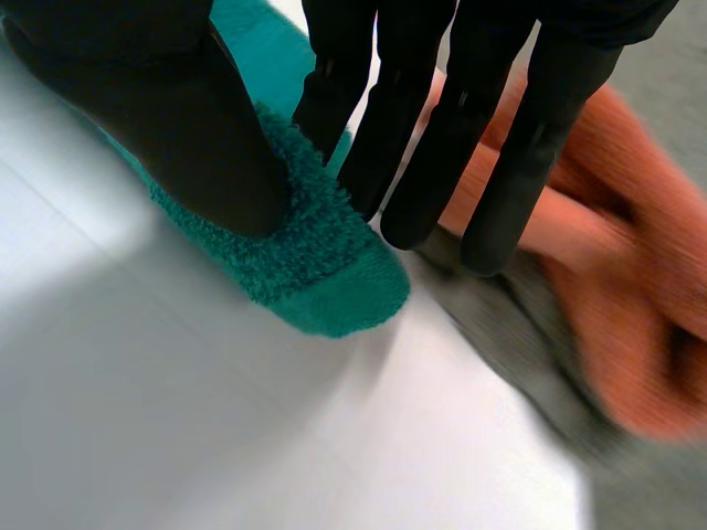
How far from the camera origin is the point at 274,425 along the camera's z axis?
0.150 m

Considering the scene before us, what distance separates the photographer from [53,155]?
149 millimetres

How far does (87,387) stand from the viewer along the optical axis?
0.405ft

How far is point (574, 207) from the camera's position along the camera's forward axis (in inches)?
6.87

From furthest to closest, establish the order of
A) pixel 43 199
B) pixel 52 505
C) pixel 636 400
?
1. pixel 636 400
2. pixel 43 199
3. pixel 52 505

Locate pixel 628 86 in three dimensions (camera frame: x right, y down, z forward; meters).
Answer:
(0.334, -0.210, 0.517)

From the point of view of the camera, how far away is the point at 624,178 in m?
0.166

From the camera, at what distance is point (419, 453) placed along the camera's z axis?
0.595 feet

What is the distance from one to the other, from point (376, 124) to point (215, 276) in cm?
8.1

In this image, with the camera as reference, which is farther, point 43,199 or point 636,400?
point 636,400

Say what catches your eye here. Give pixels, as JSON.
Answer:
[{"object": "fluffy towel", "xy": [322, 266]}]

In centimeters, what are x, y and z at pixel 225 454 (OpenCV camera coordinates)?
(-3.9, 6.1, 13.6)

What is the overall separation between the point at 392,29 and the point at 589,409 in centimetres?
20.7

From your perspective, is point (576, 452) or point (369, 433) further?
point (576, 452)

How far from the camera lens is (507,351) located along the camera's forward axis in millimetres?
231

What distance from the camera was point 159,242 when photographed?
0.157 meters

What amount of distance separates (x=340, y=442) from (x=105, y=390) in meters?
0.083

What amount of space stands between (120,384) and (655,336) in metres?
0.202
